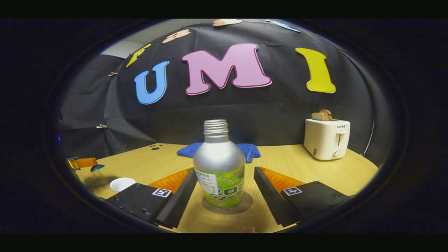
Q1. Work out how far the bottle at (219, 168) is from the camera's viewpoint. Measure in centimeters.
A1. Approximately 12.2cm.

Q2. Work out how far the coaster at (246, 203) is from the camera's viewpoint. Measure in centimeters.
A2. Approximately 18.1cm.

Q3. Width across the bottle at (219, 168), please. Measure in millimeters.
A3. Somewhere near 68mm.

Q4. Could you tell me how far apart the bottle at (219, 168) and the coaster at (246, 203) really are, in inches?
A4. Estimated: 5.9in.

